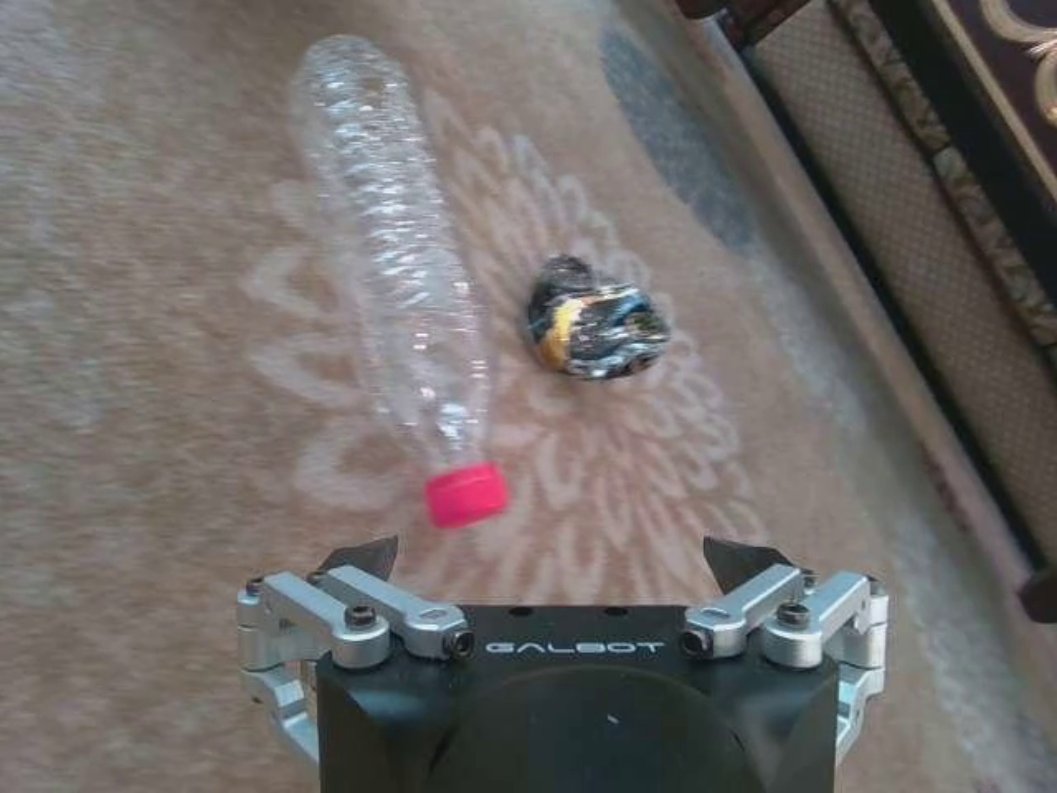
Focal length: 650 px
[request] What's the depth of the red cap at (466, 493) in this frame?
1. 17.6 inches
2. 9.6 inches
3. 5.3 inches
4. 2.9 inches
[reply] 2. 9.6 inches
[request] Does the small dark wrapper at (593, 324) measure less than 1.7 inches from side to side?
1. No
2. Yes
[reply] 1. No
